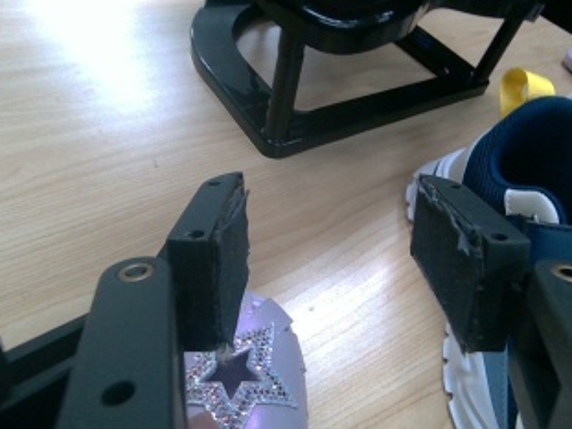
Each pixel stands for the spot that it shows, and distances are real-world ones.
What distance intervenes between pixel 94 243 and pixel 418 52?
1.193 feet

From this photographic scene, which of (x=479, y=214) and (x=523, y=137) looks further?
(x=523, y=137)

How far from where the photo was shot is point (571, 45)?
0.53 metres

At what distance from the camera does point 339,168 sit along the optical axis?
293mm

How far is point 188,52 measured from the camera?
0.35m

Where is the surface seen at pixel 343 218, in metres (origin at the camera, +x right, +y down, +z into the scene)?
(0.038, 0.002, 0.264)

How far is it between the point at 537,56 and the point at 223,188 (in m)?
0.55

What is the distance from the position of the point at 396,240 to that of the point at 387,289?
0.04 m

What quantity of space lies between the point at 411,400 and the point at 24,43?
0.38 m

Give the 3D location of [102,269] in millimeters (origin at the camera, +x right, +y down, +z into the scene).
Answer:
(-97, 29, 215)

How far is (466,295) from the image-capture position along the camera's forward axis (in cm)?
8.2

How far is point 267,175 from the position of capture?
0.907ft

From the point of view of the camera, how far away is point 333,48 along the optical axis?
226 mm

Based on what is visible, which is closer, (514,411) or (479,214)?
(479,214)

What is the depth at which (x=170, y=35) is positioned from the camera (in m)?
0.36

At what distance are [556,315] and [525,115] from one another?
17.5 cm

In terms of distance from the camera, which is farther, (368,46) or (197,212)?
(368,46)

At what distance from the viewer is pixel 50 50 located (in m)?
0.32

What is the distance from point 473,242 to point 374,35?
184 millimetres

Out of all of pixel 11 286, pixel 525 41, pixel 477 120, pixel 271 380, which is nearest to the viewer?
pixel 271 380

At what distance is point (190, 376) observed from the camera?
14.4 cm

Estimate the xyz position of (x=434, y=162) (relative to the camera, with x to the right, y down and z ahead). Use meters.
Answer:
(0.104, -0.036, 0.272)

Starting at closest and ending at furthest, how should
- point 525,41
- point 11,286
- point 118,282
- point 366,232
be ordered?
point 118,282 < point 11,286 < point 366,232 < point 525,41
